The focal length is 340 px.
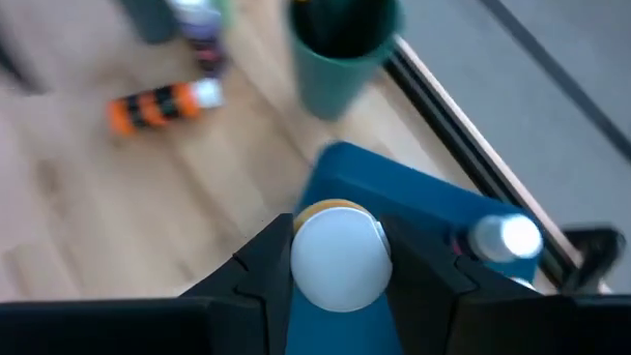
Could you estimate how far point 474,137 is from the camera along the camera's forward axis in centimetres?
33.2

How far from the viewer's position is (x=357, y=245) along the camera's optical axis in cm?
8.8

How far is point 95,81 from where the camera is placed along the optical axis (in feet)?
1.116

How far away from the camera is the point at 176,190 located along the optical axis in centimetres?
31.7

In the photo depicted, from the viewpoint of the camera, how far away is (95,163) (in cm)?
31.8

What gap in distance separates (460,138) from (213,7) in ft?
0.846

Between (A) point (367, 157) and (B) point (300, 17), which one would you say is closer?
(B) point (300, 17)

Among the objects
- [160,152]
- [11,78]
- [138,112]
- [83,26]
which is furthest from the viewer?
[83,26]

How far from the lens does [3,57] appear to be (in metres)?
0.148

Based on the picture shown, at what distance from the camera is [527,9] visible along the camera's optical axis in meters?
1.453

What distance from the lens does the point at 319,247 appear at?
8.8 cm

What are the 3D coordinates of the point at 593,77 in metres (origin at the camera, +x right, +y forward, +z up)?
(1.146, 1.387, 0.415)

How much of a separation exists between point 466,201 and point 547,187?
1219mm

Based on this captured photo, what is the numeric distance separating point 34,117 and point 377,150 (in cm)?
34.3

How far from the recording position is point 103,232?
0.991 feet

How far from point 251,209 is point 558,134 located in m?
1.424

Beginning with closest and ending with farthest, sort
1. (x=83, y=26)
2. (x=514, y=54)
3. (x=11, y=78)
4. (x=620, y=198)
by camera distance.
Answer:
1. (x=11, y=78)
2. (x=83, y=26)
3. (x=620, y=198)
4. (x=514, y=54)

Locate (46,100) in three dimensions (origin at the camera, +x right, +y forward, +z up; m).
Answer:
(-0.271, 0.331, 0.077)

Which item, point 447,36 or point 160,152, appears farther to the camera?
point 447,36

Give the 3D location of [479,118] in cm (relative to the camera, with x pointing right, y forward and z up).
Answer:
(62.9, 129.7, 22.7)

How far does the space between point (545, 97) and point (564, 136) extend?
0.169 metres

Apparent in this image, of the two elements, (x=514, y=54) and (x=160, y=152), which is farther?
(x=514, y=54)

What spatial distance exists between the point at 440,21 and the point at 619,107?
0.792 m
